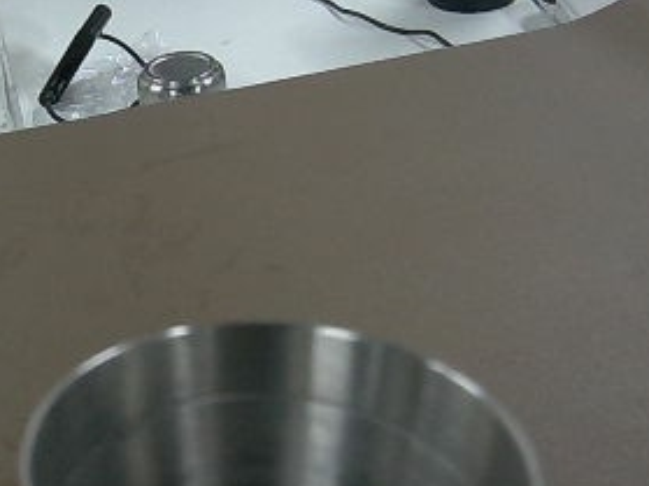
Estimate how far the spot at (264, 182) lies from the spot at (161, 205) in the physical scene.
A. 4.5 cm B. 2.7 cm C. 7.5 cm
A.
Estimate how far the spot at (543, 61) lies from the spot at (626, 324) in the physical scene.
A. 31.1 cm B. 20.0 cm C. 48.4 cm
B.
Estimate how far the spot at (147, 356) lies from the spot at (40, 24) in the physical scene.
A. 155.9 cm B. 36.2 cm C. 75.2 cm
C.
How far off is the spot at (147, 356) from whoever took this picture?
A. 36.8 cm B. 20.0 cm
B.
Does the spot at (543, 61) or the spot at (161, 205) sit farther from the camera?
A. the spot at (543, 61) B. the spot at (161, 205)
A.
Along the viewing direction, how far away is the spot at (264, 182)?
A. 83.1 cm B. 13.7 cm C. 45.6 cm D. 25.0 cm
C.
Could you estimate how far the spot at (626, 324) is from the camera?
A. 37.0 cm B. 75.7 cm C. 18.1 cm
A.
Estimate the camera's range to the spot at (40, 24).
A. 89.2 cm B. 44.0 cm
A.
